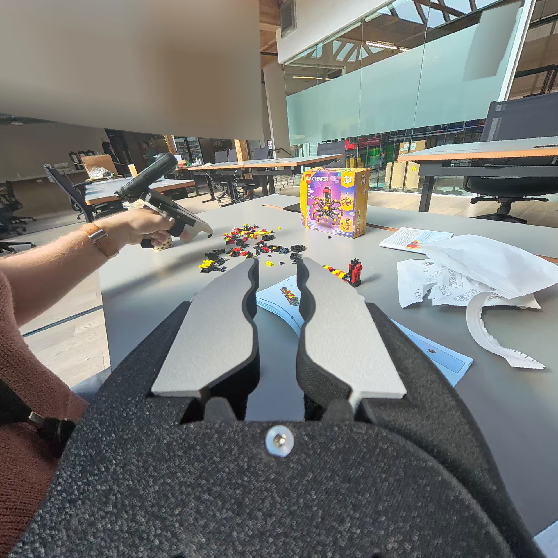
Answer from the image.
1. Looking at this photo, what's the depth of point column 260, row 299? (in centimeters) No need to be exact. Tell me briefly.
The camera is separated from point column 260, row 299 by 34 centimeters.
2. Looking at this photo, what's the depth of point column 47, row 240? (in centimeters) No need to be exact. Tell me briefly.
The camera is separated from point column 47, row 240 by 399 centimeters.
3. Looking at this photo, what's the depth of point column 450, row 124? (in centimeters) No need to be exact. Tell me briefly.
The camera is separated from point column 450, row 124 by 312 centimeters.
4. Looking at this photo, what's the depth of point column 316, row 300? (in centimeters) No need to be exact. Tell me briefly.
The camera is separated from point column 316, row 300 by 9 centimeters.
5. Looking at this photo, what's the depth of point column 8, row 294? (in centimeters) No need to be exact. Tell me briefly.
The camera is separated from point column 8, row 294 by 29 centimeters.
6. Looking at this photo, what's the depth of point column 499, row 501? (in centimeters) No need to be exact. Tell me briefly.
The camera is separated from point column 499, row 501 by 4 centimeters.
